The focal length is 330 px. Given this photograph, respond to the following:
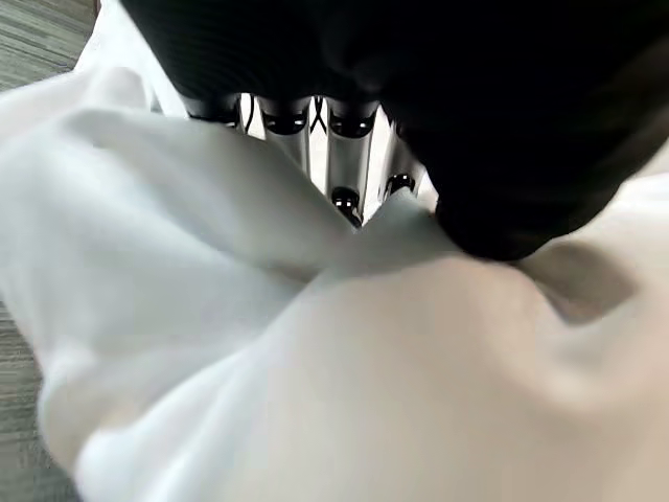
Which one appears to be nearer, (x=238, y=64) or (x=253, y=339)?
(x=238, y=64)

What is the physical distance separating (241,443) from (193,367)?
3.0cm

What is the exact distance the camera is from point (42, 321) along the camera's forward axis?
0.108 m

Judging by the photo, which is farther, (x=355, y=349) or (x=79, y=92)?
(x=79, y=92)

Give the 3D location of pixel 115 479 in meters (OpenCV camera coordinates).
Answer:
(-0.057, 0.053, 0.083)

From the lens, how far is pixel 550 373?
80 millimetres

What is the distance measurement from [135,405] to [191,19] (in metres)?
0.094

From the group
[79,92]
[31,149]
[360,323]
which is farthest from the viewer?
[79,92]

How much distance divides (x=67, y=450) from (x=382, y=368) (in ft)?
0.299

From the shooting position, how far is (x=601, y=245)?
102 mm

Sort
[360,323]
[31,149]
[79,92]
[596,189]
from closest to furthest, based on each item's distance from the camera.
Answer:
[596,189]
[360,323]
[31,149]
[79,92]

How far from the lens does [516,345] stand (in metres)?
0.084

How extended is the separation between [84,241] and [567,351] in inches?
5.90

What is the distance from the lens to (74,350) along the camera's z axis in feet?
0.329

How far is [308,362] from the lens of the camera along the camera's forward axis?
8.2cm

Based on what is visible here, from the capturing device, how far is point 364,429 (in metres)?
0.074

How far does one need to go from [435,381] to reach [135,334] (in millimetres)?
88

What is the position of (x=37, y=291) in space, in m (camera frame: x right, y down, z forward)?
(-0.104, 0.007, 0.112)

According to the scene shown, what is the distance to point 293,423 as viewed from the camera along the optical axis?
0.075m

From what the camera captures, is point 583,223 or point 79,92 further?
point 79,92

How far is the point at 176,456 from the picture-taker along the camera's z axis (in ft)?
0.263

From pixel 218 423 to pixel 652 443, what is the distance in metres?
0.101

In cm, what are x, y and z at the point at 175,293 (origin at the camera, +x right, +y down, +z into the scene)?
(-5.1, 0.7, 10.0)
